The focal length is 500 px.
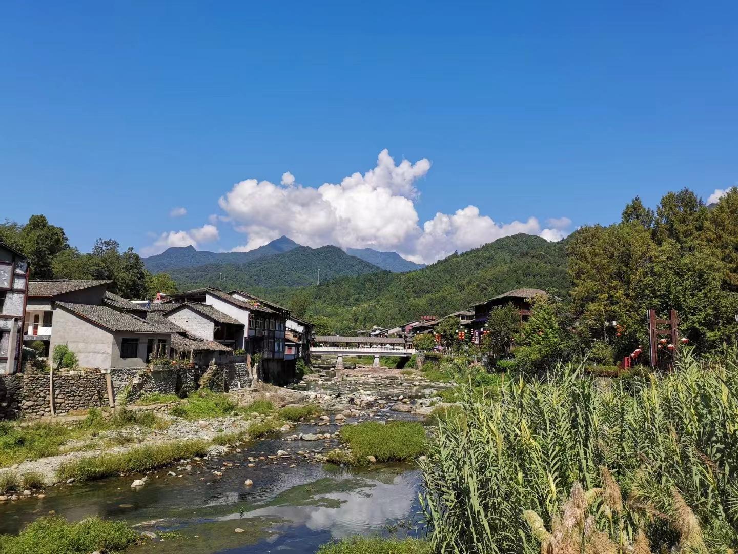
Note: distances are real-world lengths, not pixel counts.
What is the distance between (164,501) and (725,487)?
1637cm

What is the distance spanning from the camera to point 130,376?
30438mm

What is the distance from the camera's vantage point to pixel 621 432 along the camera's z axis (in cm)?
948

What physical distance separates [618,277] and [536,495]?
146ft

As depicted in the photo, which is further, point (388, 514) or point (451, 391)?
point (451, 391)

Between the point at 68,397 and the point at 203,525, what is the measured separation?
15.7 metres

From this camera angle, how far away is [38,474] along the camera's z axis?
712 inches

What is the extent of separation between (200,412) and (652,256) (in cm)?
3863

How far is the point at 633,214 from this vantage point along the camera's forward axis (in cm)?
5484

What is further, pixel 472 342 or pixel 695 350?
pixel 472 342

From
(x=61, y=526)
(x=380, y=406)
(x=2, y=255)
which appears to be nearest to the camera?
(x=61, y=526)

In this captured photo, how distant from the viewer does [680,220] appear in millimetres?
47281

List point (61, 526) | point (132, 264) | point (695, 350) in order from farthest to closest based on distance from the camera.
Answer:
point (132, 264), point (695, 350), point (61, 526)

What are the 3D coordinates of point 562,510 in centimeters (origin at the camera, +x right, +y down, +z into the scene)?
(240, 288, 618)

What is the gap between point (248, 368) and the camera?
4547 cm

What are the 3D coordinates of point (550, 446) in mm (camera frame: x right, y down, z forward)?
(2984, 2782, 8203)

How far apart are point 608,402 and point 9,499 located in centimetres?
1816

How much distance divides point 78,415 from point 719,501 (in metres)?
27.8

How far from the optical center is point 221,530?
14.9 meters

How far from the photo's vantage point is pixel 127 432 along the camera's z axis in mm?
24531

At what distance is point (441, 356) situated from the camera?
2835 inches

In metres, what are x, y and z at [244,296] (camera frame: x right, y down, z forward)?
(-14.83, 2.34, 59.34)
